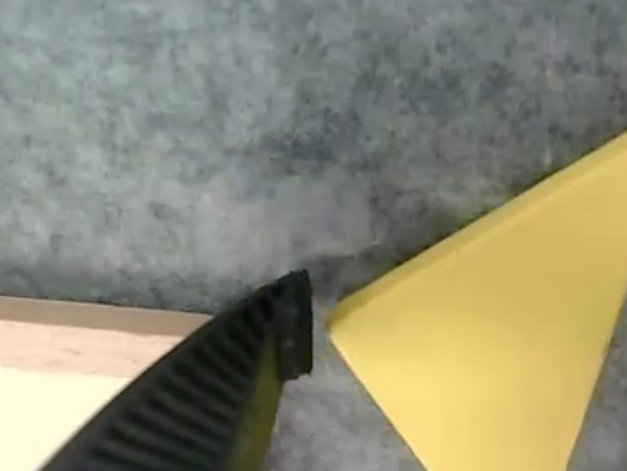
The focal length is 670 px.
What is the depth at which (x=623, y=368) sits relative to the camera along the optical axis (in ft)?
0.417

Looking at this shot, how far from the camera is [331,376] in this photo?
133 mm

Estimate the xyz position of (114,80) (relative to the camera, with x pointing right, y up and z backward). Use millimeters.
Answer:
(-33, 26, -112)

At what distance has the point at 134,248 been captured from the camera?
0.408 ft

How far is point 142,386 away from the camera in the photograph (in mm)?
96

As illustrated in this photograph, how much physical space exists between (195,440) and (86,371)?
1.68 inches

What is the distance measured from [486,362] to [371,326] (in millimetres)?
21

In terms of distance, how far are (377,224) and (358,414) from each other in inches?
1.61

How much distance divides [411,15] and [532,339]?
57 millimetres

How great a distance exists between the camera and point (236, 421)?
9.4 cm

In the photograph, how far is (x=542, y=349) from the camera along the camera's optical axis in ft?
0.373

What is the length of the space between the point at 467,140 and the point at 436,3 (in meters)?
0.023

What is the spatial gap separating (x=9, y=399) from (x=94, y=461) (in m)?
0.057

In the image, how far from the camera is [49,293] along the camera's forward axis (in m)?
0.130

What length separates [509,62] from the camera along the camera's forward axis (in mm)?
106

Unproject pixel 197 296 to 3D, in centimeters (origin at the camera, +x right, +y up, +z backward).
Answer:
(-2.2, -1.1, -12.7)

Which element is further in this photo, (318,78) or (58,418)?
(58,418)

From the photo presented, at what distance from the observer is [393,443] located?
0.138 metres

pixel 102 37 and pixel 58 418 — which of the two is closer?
pixel 102 37

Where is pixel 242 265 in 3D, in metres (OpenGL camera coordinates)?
(-0.013, -0.005, -0.124)

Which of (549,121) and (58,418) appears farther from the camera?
(58,418)
